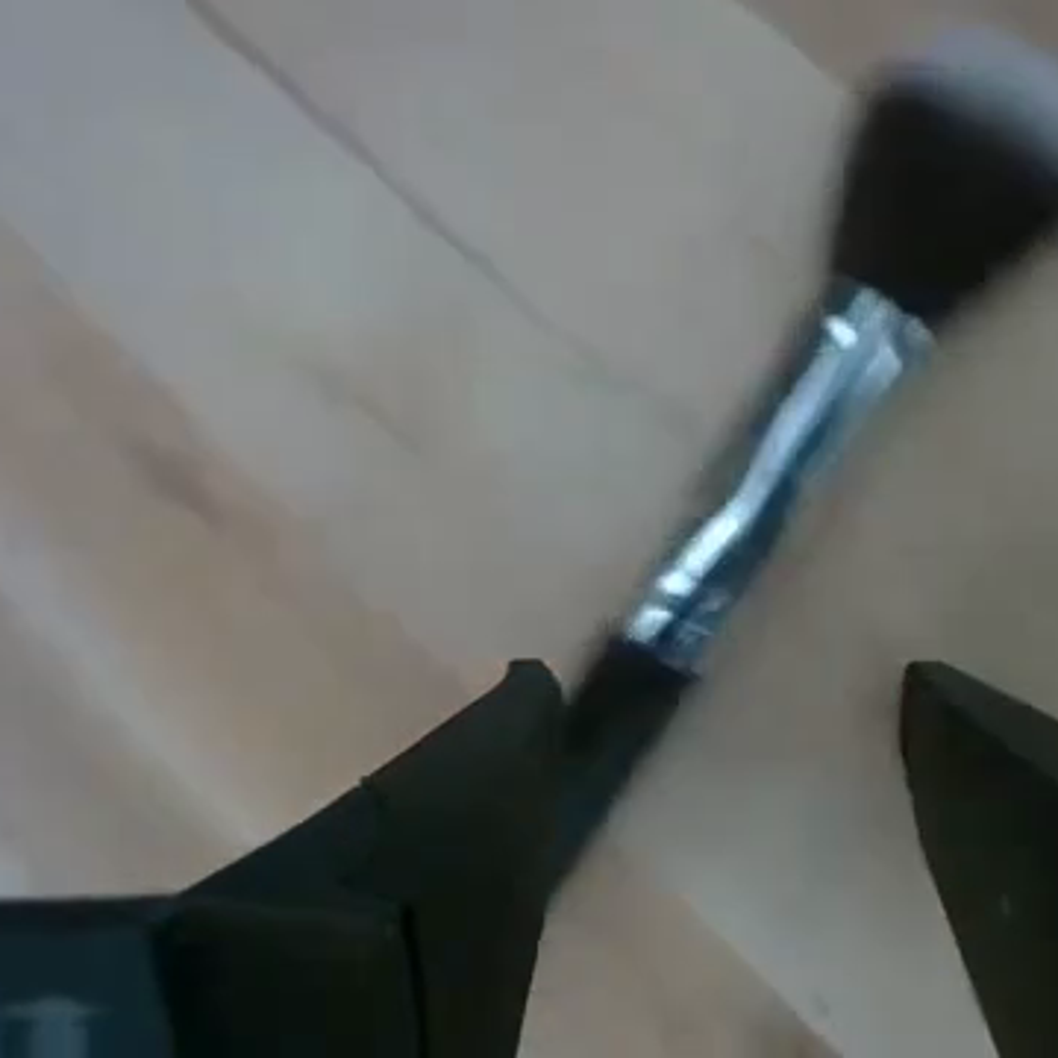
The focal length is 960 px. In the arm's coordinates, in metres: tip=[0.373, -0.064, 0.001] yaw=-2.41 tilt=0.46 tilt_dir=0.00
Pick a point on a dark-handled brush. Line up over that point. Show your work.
Dark-handled brush: pixel (765, 486)
Going straight down, the gripper lands at: (772, 685)
Offset right in the picture ≈ 0.000 m
Offset up in the picture ≈ 0.025 m
Picture right, in the arm's axes = (cos(yaw), sin(yaw)) = (cos(-2.41), sin(-2.41)) = (-0.744, -0.668)
Picture up, in the arm's axes = (-sin(yaw), cos(yaw)) = (0.668, -0.744)
Move = offset right * picture right + offset up * picture up = 0.000 * (-0.744, -0.668) + 0.025 * (0.668, -0.744) = (0.017, -0.019) m
New position = tip + move = (0.373, -0.064) + (0.017, -0.019) = (0.390, -0.083) m
Length of the move = sqrt(0.017^2 + (-0.019)^2) = 0.025 m
Lined up to begin with (within 0.02 m)? 0.025 >= 0.02, so no
